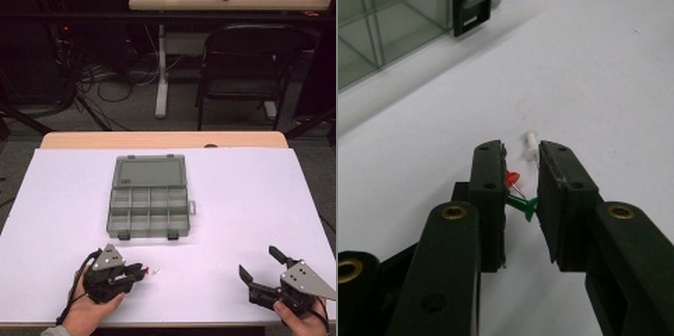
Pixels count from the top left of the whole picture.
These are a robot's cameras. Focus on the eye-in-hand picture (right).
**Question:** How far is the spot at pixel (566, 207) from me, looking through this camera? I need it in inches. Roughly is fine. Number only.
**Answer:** 3

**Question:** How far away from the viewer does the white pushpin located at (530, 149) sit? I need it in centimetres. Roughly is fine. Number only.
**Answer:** 14

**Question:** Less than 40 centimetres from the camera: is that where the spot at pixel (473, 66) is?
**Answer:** Yes.

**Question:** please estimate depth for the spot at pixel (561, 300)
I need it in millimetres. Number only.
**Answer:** 112

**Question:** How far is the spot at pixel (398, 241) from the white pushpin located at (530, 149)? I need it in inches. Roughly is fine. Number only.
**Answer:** 3

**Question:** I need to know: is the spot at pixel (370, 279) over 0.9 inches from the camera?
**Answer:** Yes.

